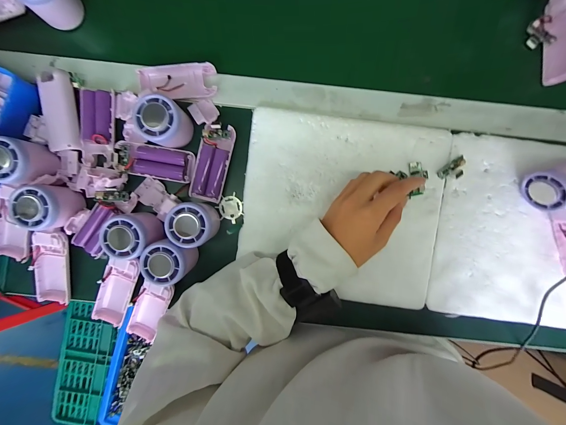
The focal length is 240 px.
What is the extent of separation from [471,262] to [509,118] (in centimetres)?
20.5

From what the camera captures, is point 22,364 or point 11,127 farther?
point 22,364

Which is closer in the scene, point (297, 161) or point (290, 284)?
point (290, 284)

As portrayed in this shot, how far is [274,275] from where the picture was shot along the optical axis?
289 millimetres

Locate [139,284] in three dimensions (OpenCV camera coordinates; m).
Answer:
(-0.197, 0.098, 0.333)

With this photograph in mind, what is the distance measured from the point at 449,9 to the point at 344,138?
0.371 metres

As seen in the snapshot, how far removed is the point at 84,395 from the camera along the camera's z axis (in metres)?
0.703

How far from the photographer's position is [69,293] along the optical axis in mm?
338

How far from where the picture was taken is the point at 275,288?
0.279m

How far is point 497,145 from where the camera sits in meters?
0.334

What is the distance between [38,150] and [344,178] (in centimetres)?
39.7

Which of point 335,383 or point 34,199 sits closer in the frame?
point 335,383

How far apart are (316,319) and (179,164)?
0.281 meters

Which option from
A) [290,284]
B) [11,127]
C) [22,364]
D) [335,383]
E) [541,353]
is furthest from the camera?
[22,364]

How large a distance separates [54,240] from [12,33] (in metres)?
0.305

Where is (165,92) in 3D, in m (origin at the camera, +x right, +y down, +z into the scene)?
(-0.157, -0.160, 0.326)

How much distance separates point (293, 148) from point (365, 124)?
4.07 inches

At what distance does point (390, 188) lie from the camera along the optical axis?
0.271 m

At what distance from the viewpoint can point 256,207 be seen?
0.337m

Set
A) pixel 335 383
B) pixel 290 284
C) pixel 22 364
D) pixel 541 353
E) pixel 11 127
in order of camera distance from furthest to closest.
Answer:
pixel 22 364 → pixel 541 353 → pixel 11 127 → pixel 290 284 → pixel 335 383

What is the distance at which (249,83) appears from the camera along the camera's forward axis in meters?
0.339

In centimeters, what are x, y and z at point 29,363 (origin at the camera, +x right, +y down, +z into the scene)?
(-117.7, 70.3, 113.3)

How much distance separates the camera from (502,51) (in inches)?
16.94
